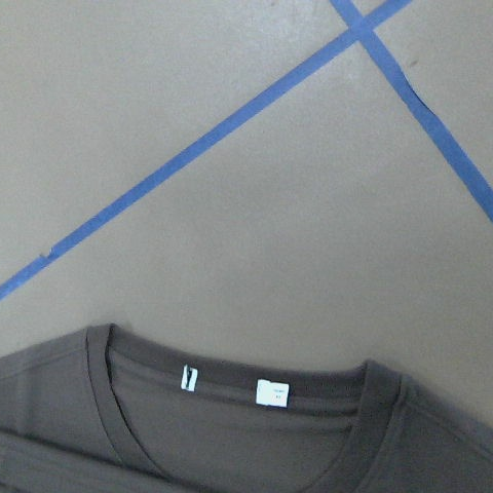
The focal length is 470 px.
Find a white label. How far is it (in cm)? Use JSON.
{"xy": [272, 392], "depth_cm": 28.2}
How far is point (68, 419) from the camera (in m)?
0.324
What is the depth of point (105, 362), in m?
0.320
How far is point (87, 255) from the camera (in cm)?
33.6
